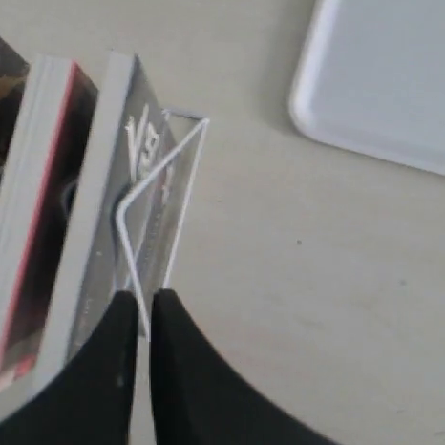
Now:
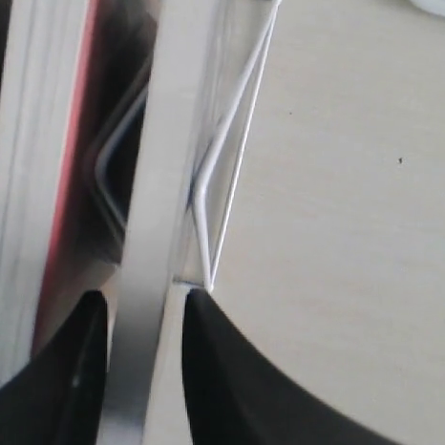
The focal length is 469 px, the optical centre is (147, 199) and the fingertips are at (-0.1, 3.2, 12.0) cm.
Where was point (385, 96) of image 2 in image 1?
[284, 194]
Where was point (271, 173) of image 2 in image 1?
[203, 245]
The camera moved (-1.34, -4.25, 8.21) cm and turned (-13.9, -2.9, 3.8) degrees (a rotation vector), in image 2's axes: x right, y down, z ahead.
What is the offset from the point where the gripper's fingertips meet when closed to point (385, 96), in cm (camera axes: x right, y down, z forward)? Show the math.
In image 1: (284, 194)
Lens distortion: small
Without the rotation = (284, 194) rotated by (13.9, 2.9, -3.8) degrees = (311, 66)
Parallax in x = 311 - 385 = -74 px
Pixels from centre = 311 - 147 = 164 px
Depth = (focal length × move right - pixels from centre × move ahead) / parallax = (469 × (-1.34) - 164 × 8.21) / (-74) = (-628.46 - 1346.44) / (-74) = -1974.9 / (-74) = 26.7 cm
Right of the camera ≈ 13.3 cm
Down from the camera ≈ -5.8 cm
From the fingertips = (right, down, depth) - fingertips = (13.3, -5.8, 26.7) - (-0.1, 3.2, 12.0) = (13.4, -9.0, 14.7) cm
If I closed now, would that point be between the fingertips? no
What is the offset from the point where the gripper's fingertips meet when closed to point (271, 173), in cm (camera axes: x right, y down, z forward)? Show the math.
In image 1: (203, 245)
Lens distortion: small
Without the rotation = (203, 245) rotated by (13.9, 2.9, -3.8) degrees = (227, 126)
Parallax in y = 126 - 173 = -47 px
Pixels from centre = 126 - 199 = -73 px
Depth = (focal length × move down - pixels from centre × move ahead) / parallax = (469 × (-4.25) - (-73) × 8.21) / (-47) = (-1993.25 - (-599.33)) / (-47) = -1393.92 / (-47) = 29.7 cm
Right of the camera = (x - centre x) × depth / focal length = (271 - 147) × 29.7 / 469 = 7.9 cm
Down from the camera = (y - centre y) × depth / focal length = (173 - 199) × 29.7 / 469 = -1.6 cm
From the fingertips = (right, down, depth) - fingertips = (7.9, -1.6, 29.7) - (-0.1, 3.2, 12.0) = (8.0, -4.8, 17.7) cm
If I closed now, would that point be between the fingertips? no
